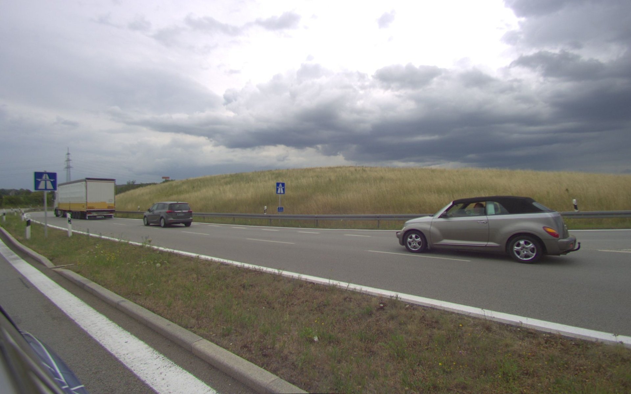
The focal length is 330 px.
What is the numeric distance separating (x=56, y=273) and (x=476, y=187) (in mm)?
27341

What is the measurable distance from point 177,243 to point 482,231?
33.6 ft

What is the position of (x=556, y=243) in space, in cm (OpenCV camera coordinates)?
(514, 97, 686)

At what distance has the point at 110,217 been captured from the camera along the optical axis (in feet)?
108

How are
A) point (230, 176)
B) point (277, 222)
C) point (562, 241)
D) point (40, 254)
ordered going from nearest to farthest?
point (562, 241), point (40, 254), point (277, 222), point (230, 176)

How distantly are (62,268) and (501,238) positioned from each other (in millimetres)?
10257

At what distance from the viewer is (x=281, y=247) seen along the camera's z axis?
10.8m

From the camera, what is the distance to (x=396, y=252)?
9.14 metres

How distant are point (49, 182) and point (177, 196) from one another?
35.1 meters

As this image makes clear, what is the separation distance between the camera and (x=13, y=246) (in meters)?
12.0

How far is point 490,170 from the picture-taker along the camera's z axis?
137 feet

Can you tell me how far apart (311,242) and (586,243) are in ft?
26.6

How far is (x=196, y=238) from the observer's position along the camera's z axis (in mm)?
14323

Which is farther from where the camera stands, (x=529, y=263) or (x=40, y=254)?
(x=40, y=254)

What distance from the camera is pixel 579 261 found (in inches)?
283

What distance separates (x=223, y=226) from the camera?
23.7 metres

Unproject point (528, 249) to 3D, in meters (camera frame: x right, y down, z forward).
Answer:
(4.79, 1.14, 7.21)

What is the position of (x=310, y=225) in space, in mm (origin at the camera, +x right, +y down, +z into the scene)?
(-28, 2063, 23883)

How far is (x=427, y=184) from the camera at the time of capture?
31.0 m

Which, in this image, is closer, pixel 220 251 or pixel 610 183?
pixel 220 251

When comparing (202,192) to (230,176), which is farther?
(230,176)

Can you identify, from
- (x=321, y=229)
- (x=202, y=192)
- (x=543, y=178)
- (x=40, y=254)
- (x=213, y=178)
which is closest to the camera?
(x=40, y=254)

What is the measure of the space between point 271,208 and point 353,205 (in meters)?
7.85
